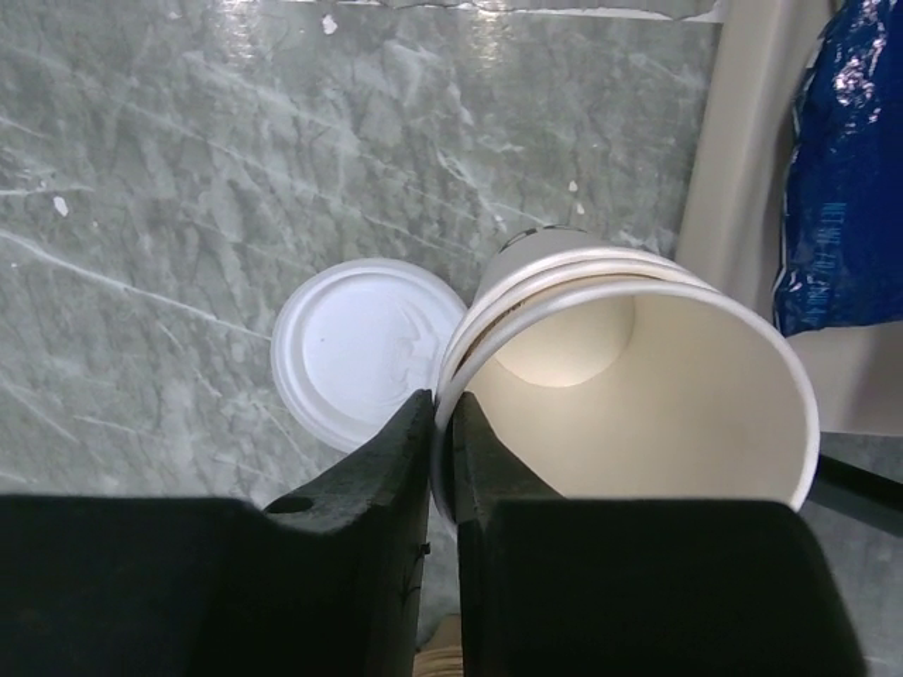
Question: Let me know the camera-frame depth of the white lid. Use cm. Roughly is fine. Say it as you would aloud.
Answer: Twenty-five centimetres.

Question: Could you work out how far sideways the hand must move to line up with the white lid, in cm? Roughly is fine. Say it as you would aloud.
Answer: Left by four centimetres.

